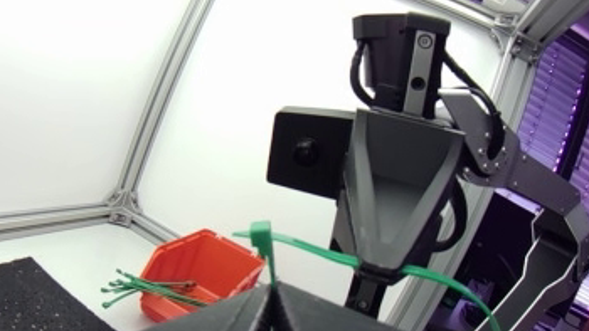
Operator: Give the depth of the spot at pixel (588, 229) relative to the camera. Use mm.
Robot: 329 mm
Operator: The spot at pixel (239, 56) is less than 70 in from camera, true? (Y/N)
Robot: Y
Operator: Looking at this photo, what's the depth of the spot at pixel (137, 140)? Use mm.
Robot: 881 mm
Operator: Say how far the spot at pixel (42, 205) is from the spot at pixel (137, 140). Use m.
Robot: 0.290 m
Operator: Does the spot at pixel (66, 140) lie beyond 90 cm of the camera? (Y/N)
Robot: N
